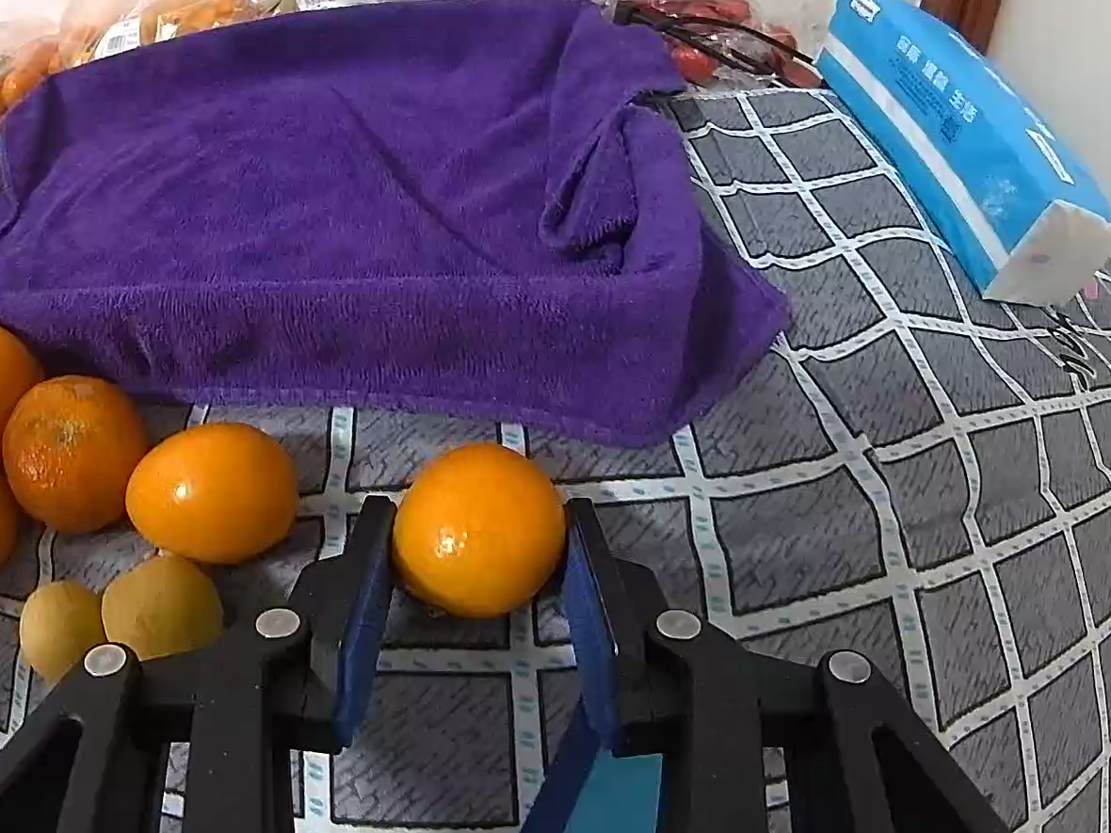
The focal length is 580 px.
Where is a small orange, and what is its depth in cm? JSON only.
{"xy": [479, 530], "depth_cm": 9.8}
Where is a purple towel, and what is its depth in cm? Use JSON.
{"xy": [336, 217], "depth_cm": 18.8}
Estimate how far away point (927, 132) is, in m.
0.166
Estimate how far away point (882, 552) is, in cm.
10.2
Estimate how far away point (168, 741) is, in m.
0.060
